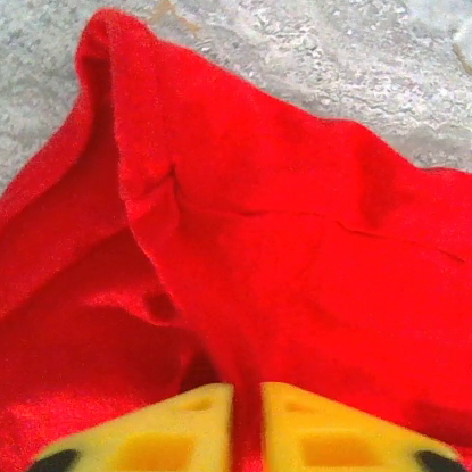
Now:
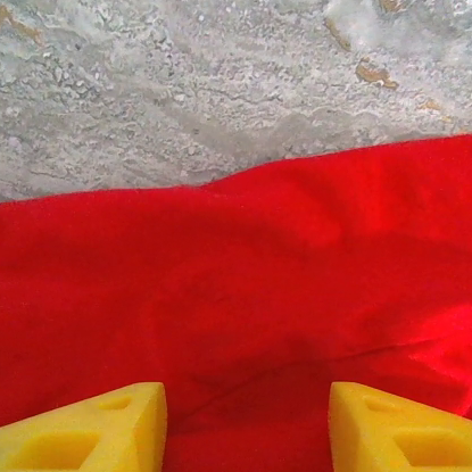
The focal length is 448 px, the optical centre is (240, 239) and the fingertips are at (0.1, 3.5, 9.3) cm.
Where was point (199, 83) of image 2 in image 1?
[344, 90]
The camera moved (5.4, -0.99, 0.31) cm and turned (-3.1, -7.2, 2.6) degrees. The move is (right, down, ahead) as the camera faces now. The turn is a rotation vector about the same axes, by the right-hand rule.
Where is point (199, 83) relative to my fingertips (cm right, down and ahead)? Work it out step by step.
Match in image 1: (344, 90)
Lens distortion: small
Without the rotation = (344, 90) rotated by (3.1, 7.2, -2.6) degrees = (400, 50)
Parallax in x = 400 - 199 = 201 px
Pixels from centre = 400 - 240 = 160 px
Depth = (focal length · move right - pixels from centre · move ahead) / parallax = (448 · 5.4 - 160 · 0.31) / 201 = (2419.2 - 49.6) / 201 = 2369.6 / 201 = 11.8 cm
Right of the camera = (x - centre x) · depth / focal length = (199 - 240) · 11.8 / 448 = -1.1 cm
Down from the camera = (y - centre y) · depth / focal length = (83 - 239) · 11.8 / 448 = -4.1 cm
From the fingertips = (right, down, depth) - fingertips = (-1.1, -4.1, 11.8) - (0.1, 3.5, 9.3) = (-1.2, -7.6, 2.5) cm
Is that point where the fingertips would close? no
